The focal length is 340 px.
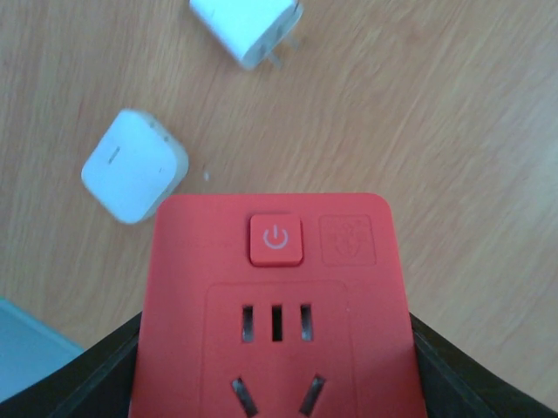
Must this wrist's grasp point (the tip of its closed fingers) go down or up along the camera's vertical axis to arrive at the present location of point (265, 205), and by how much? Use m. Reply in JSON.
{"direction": "up", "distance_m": 0.034}

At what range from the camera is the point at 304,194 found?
3.35 inches

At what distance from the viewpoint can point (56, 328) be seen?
0.29 meters

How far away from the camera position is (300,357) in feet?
0.23

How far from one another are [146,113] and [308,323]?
0.635 ft

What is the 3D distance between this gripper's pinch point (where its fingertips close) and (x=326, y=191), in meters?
0.12

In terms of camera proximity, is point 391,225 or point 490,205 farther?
point 490,205

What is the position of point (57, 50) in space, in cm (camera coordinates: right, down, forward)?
(-15.1, -10.7, 23.3)

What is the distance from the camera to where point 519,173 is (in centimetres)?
17.9

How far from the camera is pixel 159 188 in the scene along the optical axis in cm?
21.6

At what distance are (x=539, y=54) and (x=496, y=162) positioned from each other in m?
0.05

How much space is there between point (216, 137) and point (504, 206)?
0.561 feet

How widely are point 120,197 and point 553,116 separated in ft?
0.82

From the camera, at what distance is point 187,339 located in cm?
7.0

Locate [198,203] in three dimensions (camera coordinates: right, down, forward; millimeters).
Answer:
(-19, -1, 83)

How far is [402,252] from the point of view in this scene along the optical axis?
0.667 feet

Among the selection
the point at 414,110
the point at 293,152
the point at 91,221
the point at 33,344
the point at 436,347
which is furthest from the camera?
the point at 33,344

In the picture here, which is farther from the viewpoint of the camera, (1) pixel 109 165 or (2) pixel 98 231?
(2) pixel 98 231

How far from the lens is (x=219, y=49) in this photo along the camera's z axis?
204 millimetres

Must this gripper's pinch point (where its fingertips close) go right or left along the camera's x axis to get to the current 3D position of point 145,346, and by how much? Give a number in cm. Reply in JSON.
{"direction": "left", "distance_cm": 2.8}

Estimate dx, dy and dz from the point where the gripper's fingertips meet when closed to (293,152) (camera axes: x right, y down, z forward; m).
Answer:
(0.010, -0.066, 0.112)

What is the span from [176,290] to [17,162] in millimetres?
265

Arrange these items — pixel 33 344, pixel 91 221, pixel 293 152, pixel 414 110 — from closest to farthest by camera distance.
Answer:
pixel 414 110 < pixel 293 152 < pixel 91 221 < pixel 33 344

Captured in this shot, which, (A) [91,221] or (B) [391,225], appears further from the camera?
(A) [91,221]

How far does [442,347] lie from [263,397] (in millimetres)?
38

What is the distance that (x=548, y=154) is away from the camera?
0.17 m

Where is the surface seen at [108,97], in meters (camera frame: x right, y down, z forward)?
(-0.114, -0.074, 0.231)
